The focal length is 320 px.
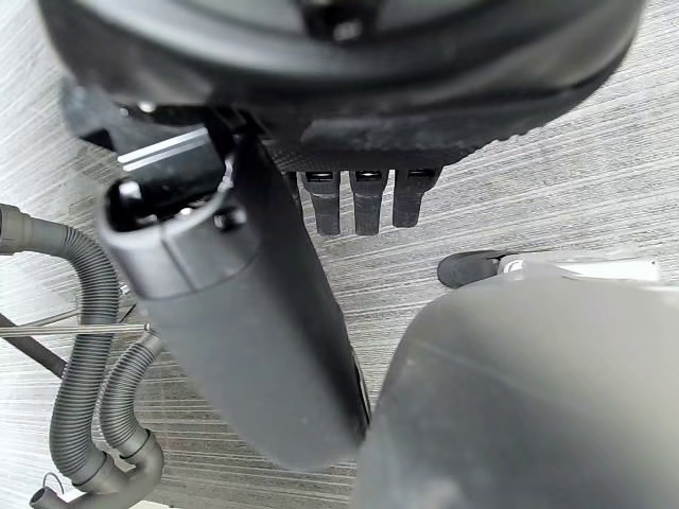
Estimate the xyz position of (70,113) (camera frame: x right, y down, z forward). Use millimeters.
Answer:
(-44, -23, 51)

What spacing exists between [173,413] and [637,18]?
1.024 metres

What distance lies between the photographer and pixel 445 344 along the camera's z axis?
127mm

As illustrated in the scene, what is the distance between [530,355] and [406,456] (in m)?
0.057

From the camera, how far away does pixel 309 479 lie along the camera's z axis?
0.686m

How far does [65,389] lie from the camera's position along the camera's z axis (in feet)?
1.354

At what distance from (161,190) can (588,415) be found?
0.125 meters

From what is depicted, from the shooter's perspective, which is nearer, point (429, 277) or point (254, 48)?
point (254, 48)

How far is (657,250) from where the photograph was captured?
46.5cm

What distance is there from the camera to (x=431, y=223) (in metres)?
0.590

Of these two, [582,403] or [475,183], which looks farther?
[475,183]

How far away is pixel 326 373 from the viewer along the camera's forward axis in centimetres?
6.1

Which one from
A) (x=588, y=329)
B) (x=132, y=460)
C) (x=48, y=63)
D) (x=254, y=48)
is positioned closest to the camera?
(x=254, y=48)

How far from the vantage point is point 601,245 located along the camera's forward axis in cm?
49.1

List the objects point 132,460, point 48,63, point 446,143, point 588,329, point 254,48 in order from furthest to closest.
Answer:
point 48,63 > point 132,460 > point 588,329 > point 446,143 > point 254,48

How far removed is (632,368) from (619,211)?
50.5 centimetres

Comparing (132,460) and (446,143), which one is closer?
(446,143)

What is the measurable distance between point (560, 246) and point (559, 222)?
39 millimetres

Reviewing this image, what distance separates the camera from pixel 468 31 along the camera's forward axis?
4.2cm

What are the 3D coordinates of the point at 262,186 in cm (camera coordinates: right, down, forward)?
(-1.4, -1.2, 5.3)

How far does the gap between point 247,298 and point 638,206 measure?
0.628 meters

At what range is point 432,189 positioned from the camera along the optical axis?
58.9 centimetres

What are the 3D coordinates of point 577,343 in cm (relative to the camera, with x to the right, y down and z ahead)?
(8.7, 3.1, 11.8)
